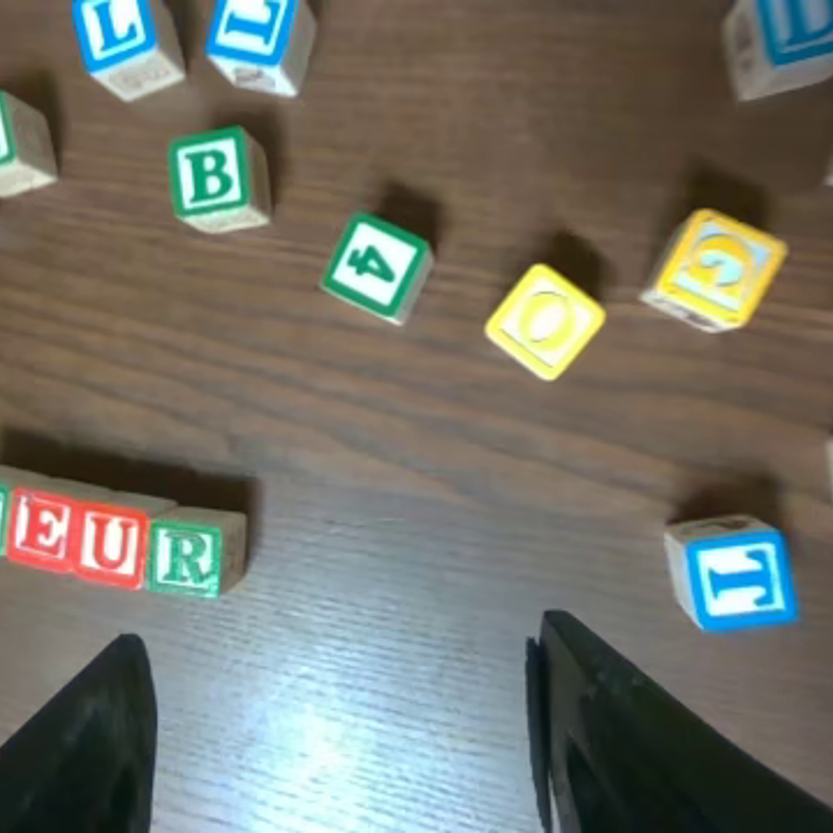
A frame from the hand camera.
- Which horizontal direction in the image must a gripper holding the blue-lettered cube at x=730, y=551 go to deliver it to the green-R wooden cube at x=380, y=269, right or left?
- Left.
- To reach the blue-lettered cube at x=730, y=551 starting at the green-R wooden cube at x=380, y=269, which would be the wrong way to move in the image, right or left?
- Left.
- If you counted objects on each side of the photo's vertical midline, which side's count, left or right, would leave out the yellow cube at x=725, y=257?
- Left.
- With 12 o'clock as straight ahead, which is closer to the direction of the yellow cube at x=725, y=257 for a viewer in front of the camera looking back at it: 3 o'clock or 9 o'clock?
- 9 o'clock.
